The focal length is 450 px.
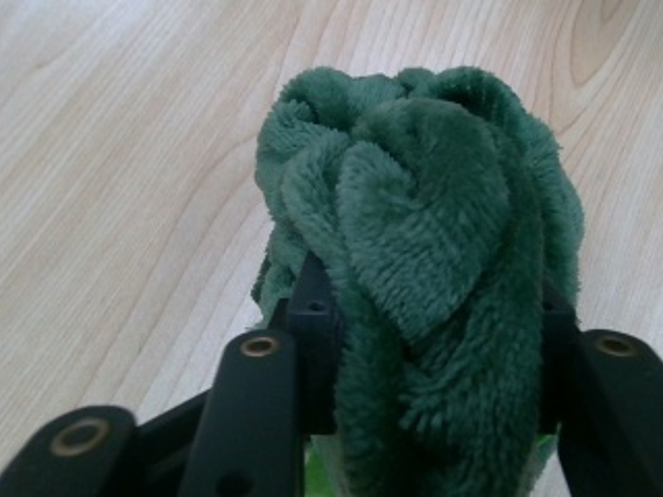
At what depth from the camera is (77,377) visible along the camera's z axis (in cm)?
17.9

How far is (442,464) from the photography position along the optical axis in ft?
0.23

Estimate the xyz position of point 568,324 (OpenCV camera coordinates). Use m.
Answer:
(0.040, 0.013, 0.073)

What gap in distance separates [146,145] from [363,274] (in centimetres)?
15.9

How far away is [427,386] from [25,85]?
22.8cm

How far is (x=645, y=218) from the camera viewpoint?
17.9 cm

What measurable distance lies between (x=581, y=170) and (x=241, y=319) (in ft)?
0.51

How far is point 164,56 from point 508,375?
0.679 feet

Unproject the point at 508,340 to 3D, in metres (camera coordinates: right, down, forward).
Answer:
(0.028, 0.014, 0.068)

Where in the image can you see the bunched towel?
[421, 187]

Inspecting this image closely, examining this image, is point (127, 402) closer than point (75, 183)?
Yes

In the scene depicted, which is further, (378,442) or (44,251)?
(44,251)

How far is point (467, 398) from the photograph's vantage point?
0.07 meters

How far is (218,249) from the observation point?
0.19 metres

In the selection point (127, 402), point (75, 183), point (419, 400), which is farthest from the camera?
point (75, 183)

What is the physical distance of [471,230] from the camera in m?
0.07

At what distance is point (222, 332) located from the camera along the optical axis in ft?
0.59

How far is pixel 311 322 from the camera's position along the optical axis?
76mm
